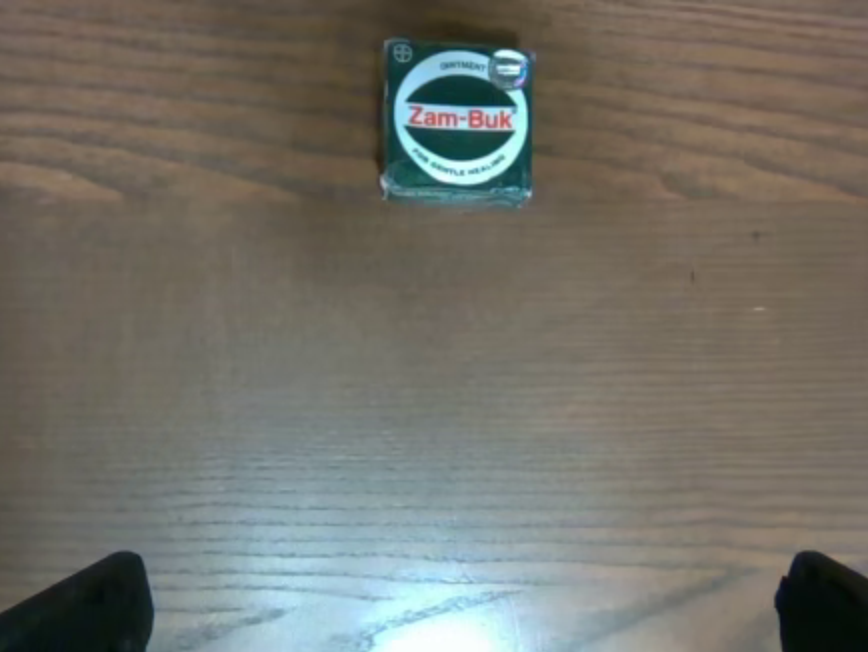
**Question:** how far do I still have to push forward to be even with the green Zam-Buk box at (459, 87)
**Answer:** approx. 22.2 centimetres

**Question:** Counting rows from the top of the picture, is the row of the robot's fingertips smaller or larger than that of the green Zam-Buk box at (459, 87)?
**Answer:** larger

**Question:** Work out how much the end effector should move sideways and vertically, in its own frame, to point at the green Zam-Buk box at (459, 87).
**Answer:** 0.1 centimetres left / 5.6 centimetres up

